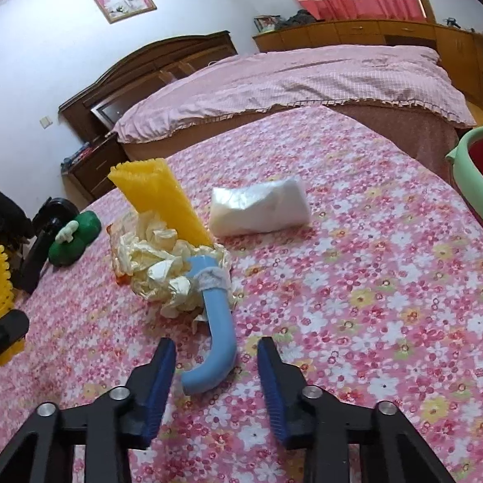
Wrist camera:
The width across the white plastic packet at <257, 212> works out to 1.3 in.
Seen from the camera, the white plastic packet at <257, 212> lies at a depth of 6.3 in.
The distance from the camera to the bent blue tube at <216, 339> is 4.6 in.
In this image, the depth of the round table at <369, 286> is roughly 4.6 in.
